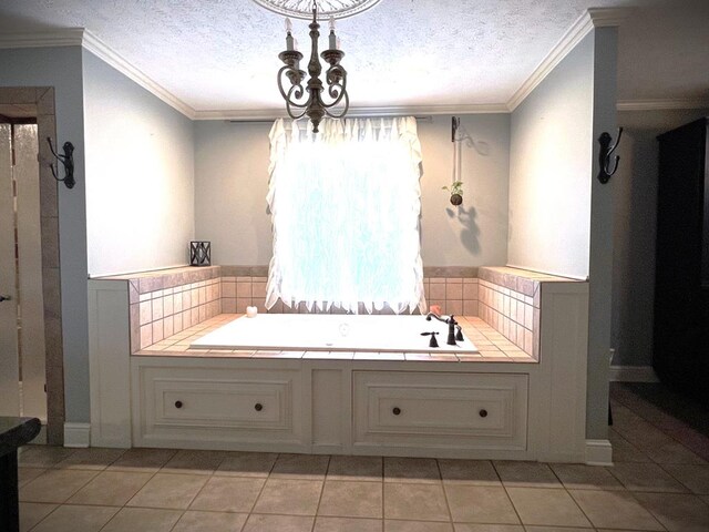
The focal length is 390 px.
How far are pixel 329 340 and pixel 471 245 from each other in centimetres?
134

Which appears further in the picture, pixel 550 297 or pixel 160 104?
pixel 160 104

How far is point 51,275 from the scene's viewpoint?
2.10 metres

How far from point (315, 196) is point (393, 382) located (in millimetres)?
1542

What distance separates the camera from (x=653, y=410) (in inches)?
105

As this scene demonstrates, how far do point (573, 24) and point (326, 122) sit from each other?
1.64 meters

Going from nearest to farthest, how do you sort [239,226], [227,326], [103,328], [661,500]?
[661,500]
[103,328]
[227,326]
[239,226]

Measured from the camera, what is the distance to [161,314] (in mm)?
2406

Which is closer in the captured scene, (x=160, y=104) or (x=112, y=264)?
(x=112, y=264)

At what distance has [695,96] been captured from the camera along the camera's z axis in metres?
2.94

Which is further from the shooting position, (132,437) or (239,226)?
(239,226)

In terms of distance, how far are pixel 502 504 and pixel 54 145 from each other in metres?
2.79

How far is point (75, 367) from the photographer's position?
2133mm

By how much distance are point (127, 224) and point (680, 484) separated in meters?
3.22

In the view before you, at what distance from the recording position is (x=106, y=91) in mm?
2229

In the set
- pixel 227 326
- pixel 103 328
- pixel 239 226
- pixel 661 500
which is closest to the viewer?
pixel 661 500

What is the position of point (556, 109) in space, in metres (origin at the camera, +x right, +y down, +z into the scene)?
(1.16, -0.90, 2.25)

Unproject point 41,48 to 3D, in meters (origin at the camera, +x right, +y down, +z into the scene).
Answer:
(-1.64, -1.14, 2.07)

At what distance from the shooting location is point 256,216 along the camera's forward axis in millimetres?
3145

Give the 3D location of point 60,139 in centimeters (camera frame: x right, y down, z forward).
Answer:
(-155, -67, 207)

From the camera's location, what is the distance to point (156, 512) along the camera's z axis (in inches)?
64.4

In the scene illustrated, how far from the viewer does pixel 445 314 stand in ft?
10.0

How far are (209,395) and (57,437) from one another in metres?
0.88
